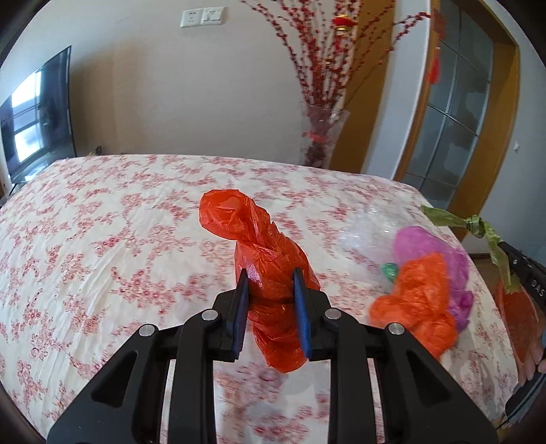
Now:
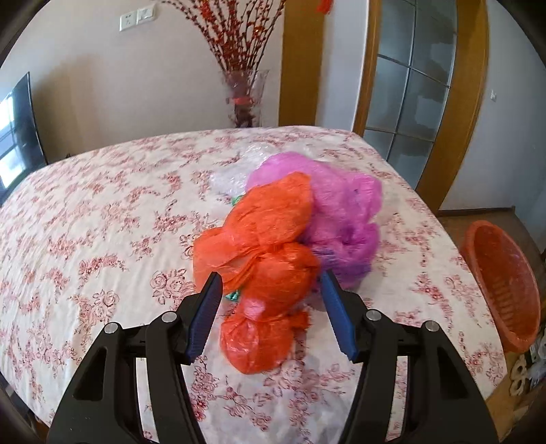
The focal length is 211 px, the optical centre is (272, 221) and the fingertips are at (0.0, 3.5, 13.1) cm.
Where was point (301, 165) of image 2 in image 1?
[430, 241]
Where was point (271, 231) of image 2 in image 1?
[434, 302]
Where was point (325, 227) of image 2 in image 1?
[451, 297]
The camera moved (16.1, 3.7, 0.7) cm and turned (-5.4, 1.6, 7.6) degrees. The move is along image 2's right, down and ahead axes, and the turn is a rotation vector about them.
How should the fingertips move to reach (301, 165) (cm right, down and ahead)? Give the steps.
Same point in image 1: (430, 241)
Lens distortion: too large to triangulate
Depth by eye ≈ 20.1 cm
Right of the camera ≈ 2.9 cm
Down from the camera ≈ -5.5 cm
From the fingertips = (right, down, depth) − fingertips = (2.9, -5.5, 20.1) − (0.0, 3.5, 13.1) = (2.9, -9.0, 7.0) cm
Between the fingers? no
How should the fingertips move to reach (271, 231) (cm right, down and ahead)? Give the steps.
Same point in image 1: (434, 302)
Lens distortion: too large to triangulate
Depth by eye ≈ 13.8 cm
Right of the camera = (x − centre x) × depth ÷ focal length = (271 − 272) × 13.8 ÷ 211 = -0.1 cm
Down from the camera = (y − centre y) × depth ÷ focal length = (231 − 221) × 13.8 ÷ 211 = 0.7 cm
From the fingertips = (right, down, depth) − fingertips = (-0.1, 0.7, 13.8) − (0.0, 3.5, 13.1) = (-0.1, -2.8, 0.7) cm
Between the fingers? no
